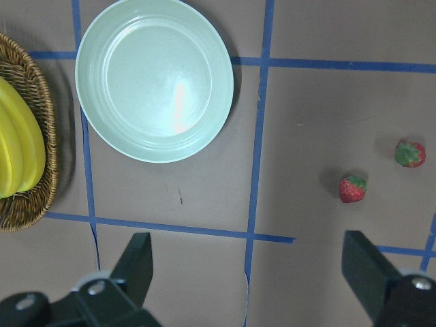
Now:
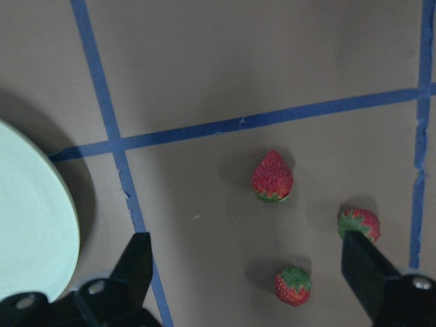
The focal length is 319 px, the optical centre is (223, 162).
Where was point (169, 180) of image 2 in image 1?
[290, 94]
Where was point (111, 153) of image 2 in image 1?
[259, 67]
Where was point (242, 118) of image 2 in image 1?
[351, 62]
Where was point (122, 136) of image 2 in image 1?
[270, 56]
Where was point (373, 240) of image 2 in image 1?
[420, 162]
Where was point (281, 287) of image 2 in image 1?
[345, 185]
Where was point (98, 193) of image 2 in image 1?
[241, 92]
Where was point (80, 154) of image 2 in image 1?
[240, 63]
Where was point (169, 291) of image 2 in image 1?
[263, 176]
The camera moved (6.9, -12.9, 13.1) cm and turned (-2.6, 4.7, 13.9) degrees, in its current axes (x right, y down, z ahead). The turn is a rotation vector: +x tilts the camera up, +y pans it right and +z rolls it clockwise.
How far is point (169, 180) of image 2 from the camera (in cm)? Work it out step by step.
Match in image 1: (290, 94)
Lens distortion: small
Corrected for the turn = (290, 94) rotated by (2.6, -4.7, -13.9) degrees = (244, 69)
Parallax in y = 69 - 180 = -111 px
Pixels from centre = 69 - 162 = -93 px
Depth = (focal length * move down - pixels from centre * move ahead) / parallax = (319 * (-12.9) - (-93) * 13.1) / (-111) = (-4115.1 - (-1218.3)) / (-111) = -2896.8 / (-111) = 26.1 cm
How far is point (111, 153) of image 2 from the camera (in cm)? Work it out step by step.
Match in image 1: (259, 67)
Lens distortion: small
Corrected for the turn = (259, 67) rotated by (2.6, -4.7, -13.9) degrees = (207, 49)
Parallax in y = 49 - 153 = -104 px
Pixels from centre = 49 - 162 = -113 px
Depth = (focal length * move down - pixels from centre * move ahead) / parallax = (319 * (-12.9) - (-113) * 13.1) / (-104) = (-4115.1 - (-1480.3)) / (-104) = -2634.8 / (-104) = 25.3 cm
